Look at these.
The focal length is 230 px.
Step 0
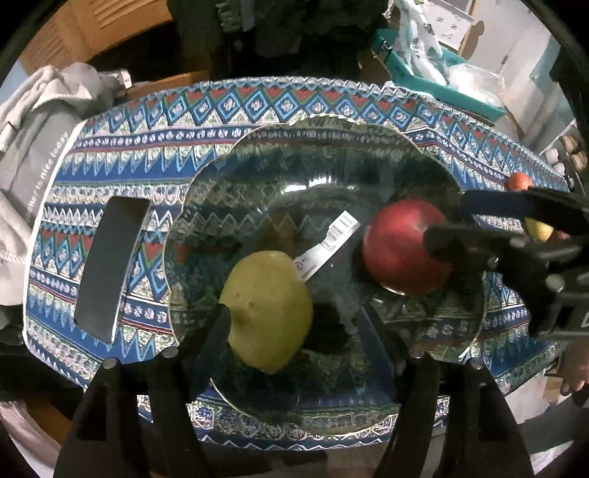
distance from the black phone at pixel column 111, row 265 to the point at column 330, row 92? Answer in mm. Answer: 320 millimetres
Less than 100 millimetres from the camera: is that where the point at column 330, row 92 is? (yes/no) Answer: No
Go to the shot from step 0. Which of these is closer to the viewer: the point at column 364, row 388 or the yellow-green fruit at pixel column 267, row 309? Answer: The yellow-green fruit at pixel column 267, row 309
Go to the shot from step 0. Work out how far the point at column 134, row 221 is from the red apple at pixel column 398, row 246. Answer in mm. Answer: 240 millimetres
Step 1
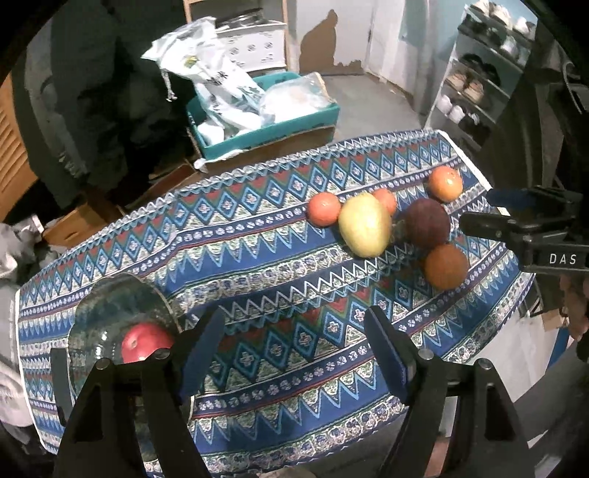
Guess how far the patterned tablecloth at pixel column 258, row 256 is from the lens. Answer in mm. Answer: 281 millimetres
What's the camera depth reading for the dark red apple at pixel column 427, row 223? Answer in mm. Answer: 261 millimetres
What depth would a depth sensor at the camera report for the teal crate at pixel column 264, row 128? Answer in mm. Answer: 427 millimetres
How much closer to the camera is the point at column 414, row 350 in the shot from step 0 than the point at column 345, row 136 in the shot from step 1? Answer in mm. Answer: 886 millimetres
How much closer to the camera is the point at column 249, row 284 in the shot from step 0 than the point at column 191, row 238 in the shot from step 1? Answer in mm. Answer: 147 millimetres
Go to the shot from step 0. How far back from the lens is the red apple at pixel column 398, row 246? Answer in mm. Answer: 129 millimetres
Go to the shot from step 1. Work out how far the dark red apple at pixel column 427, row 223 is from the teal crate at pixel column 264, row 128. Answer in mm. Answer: 365 millimetres
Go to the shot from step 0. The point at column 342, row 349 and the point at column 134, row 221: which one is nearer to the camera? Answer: The point at column 342, row 349
